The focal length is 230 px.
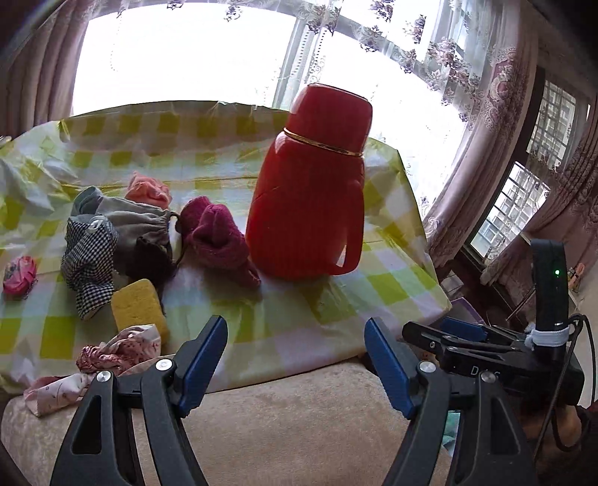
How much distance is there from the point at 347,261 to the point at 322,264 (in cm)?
4.6

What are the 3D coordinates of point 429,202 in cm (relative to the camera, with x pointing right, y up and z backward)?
(80.9, 33.8, -119.3)

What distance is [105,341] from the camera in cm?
16.2

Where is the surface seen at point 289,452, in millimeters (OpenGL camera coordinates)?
(-4, -130, -114)

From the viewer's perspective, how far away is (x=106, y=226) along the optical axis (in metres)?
0.186

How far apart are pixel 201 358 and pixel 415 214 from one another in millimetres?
450

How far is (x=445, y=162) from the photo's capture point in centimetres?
102.1

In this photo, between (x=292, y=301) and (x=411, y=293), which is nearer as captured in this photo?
(x=292, y=301)

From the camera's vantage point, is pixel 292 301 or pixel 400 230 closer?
pixel 292 301

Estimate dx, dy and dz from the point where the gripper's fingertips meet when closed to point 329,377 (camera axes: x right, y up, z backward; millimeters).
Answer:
(33, -78, -65)

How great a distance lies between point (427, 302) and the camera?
32.8 centimetres

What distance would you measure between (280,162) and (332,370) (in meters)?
0.218

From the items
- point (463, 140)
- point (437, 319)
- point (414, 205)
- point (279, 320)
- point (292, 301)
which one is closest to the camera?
point (279, 320)

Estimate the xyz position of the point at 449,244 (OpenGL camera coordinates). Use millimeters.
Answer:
(1007, 90, -1263)

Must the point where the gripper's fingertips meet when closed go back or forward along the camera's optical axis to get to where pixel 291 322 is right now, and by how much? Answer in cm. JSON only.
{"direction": "forward", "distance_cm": 11.8}

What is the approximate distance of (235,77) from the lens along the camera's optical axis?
1.768 ft

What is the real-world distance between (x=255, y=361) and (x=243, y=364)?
0.013 meters

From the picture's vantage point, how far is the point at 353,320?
270 mm

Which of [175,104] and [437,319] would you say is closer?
[437,319]

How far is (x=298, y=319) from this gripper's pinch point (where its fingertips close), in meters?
0.127

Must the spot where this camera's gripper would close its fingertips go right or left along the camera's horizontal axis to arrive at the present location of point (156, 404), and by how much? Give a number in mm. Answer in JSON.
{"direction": "left", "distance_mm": 42}

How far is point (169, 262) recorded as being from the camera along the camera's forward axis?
236 millimetres

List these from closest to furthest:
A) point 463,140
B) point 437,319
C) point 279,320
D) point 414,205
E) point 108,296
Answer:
point 108,296 < point 279,320 < point 437,319 < point 414,205 < point 463,140

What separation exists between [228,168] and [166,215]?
0.290m

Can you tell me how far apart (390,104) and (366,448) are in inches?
39.97

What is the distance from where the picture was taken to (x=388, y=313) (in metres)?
0.290

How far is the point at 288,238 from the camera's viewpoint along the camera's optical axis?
0.250 m
